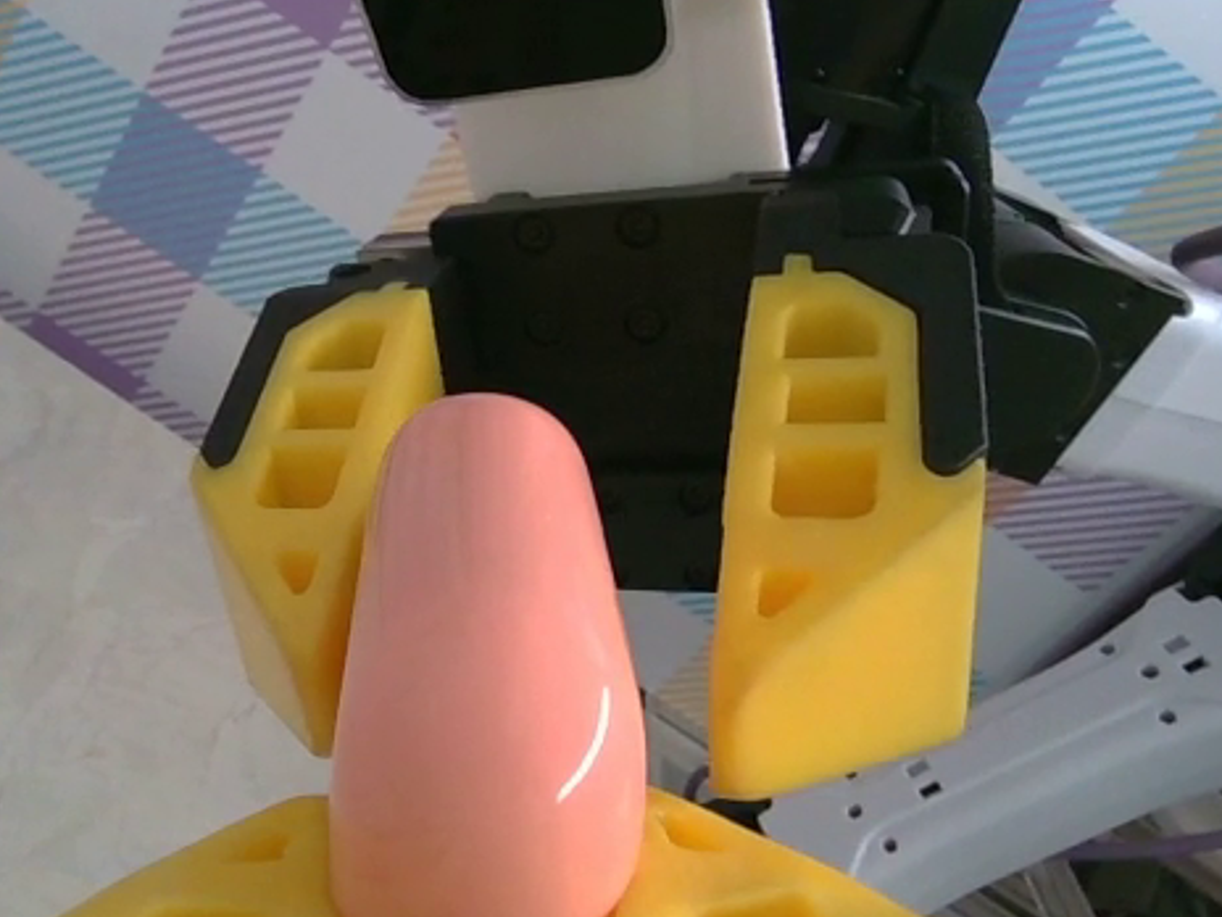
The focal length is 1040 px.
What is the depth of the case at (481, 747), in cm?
7.3
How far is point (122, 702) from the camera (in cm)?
48.7
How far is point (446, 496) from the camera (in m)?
0.086
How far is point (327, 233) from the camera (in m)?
0.675
